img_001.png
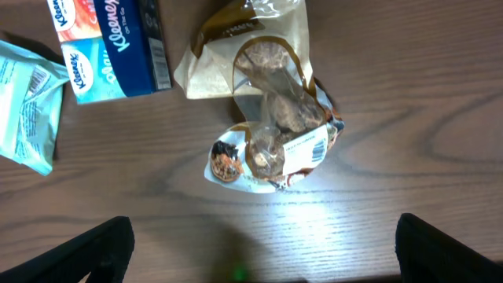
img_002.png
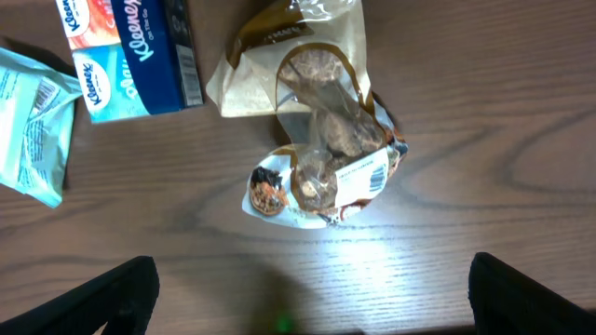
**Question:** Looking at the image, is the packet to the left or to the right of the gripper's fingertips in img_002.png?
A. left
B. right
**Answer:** A

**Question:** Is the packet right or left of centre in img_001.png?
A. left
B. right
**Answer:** A

